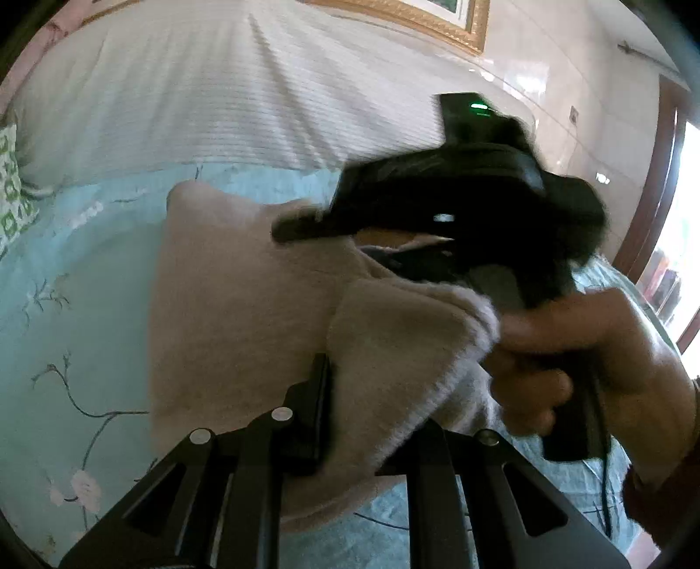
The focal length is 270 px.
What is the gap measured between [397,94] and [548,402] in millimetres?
554

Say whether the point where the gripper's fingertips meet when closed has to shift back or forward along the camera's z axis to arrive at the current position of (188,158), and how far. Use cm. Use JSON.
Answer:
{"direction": "forward", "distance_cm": 22.0}

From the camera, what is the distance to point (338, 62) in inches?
13.55

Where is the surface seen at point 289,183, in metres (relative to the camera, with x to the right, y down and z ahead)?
(-0.083, -0.167, 0.377)

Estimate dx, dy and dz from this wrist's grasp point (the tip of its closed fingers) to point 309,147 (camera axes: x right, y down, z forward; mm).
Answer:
(-61, -292, 291)

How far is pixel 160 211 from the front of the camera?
267 mm

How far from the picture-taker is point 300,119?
0.39 metres

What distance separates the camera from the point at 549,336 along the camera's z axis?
78 mm

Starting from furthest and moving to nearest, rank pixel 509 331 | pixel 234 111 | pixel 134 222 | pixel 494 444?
pixel 234 111 → pixel 134 222 → pixel 509 331 → pixel 494 444

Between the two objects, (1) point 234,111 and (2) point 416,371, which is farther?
(1) point 234,111

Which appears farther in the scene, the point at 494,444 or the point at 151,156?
the point at 151,156

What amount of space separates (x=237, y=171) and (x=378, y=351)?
1.273ft

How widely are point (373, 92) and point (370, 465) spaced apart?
1.785 ft

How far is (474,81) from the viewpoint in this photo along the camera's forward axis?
478mm

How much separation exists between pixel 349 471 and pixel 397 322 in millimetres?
50

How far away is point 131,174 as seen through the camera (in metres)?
0.31

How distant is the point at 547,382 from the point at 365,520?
0.14 meters

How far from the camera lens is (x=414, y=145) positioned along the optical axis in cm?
49.0

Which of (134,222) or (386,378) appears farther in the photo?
(134,222)

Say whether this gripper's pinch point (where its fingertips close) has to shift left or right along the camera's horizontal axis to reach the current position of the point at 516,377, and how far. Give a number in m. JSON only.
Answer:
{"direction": "right", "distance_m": 0.071}

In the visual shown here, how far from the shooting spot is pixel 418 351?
8.0cm

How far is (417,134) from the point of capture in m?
0.48

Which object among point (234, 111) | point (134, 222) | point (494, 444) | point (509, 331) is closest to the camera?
point (494, 444)

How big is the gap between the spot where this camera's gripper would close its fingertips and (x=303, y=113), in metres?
0.43

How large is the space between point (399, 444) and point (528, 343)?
6.0 centimetres

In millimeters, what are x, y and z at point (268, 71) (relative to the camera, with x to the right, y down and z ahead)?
(-123, -358, 309)

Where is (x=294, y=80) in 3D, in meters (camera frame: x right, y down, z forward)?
(-0.083, -0.353, 0.336)
